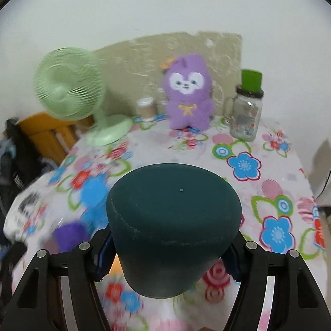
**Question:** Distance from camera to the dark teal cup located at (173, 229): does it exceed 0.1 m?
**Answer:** No.

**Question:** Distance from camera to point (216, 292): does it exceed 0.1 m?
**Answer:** Yes.

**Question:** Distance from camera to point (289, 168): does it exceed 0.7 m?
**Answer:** No.

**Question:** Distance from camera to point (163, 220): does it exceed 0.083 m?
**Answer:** No.

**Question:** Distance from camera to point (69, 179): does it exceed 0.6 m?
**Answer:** No.

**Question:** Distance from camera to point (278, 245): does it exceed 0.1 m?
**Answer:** Yes.

